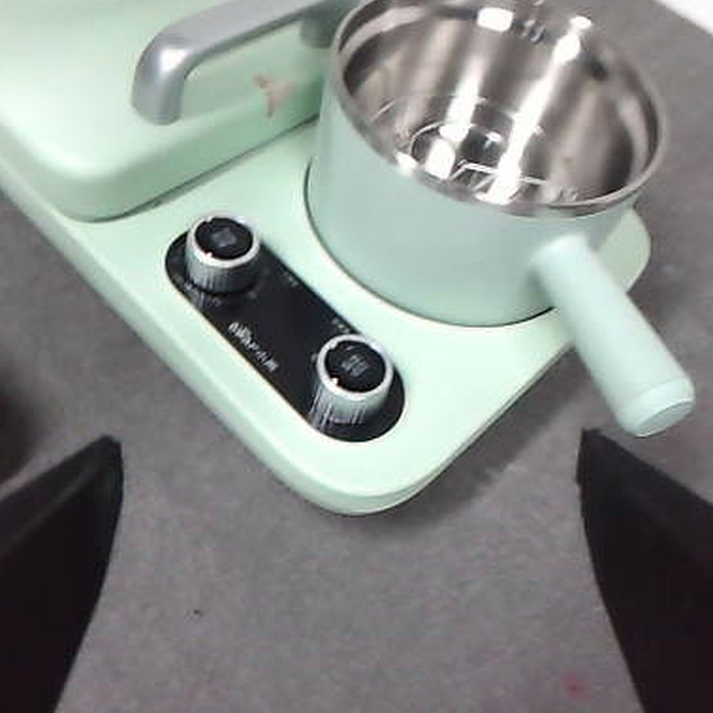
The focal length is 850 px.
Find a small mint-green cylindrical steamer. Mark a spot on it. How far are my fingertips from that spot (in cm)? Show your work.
Where the fingertips would meet: pixel (356, 462), depth ~ 12.3 cm
Small mint-green cylindrical steamer: pixel (491, 138), depth ~ 44.5 cm
Ahead = object depth - fingertip depth = 44.5 - 12.3 = 32.2 cm
Right of the fingertips ~ 7.3 cm
Down from the fingertips ~ -9.3 cm
Straight-line distance = sqrt(ahead**2 + right**2 + down**2) = sqrt(32.2**2 + 7.3**2 + (-9.3)**2) = 34.3 cm
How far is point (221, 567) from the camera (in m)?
0.363
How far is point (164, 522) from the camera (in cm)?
37.1
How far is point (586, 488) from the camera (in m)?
0.117
